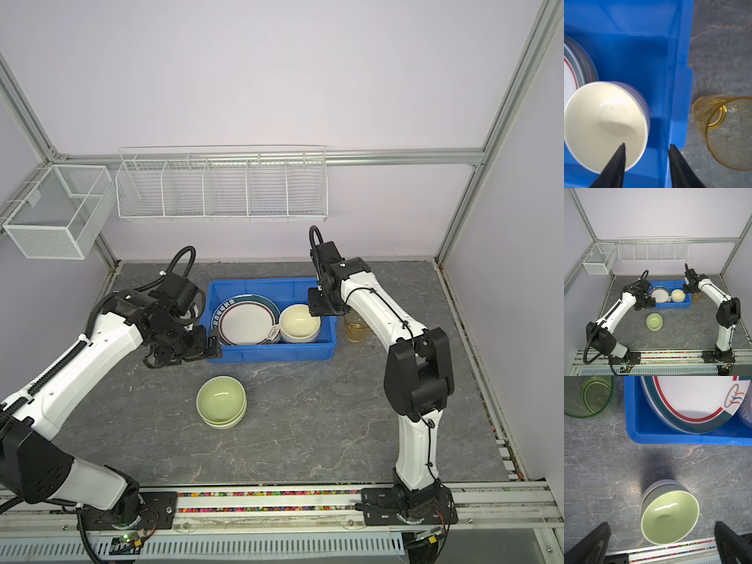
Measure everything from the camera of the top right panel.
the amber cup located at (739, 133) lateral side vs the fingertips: right
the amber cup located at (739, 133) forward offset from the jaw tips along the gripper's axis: 3 inches
